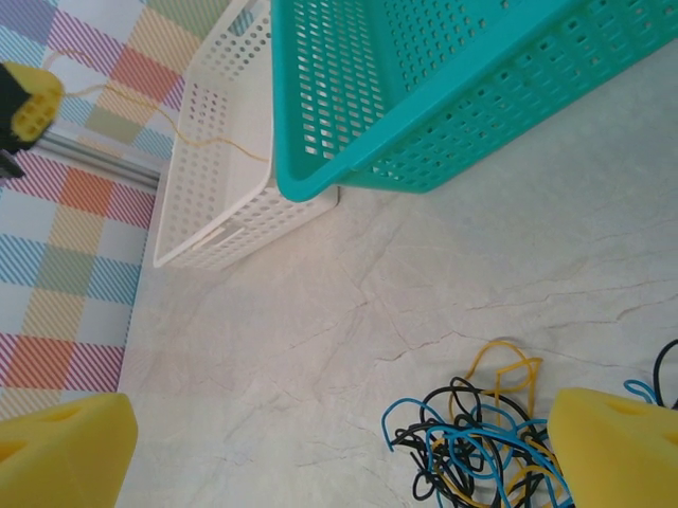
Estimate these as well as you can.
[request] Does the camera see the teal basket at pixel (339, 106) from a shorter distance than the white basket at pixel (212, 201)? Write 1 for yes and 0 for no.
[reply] 1
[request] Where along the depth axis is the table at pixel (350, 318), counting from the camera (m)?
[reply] 0.336 m
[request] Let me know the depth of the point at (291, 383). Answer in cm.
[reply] 37.1 cm
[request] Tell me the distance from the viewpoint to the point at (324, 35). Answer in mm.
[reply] 354 mm
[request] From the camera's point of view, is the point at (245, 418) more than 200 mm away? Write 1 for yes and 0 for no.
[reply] 1
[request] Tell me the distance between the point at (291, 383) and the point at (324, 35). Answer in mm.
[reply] 305 mm
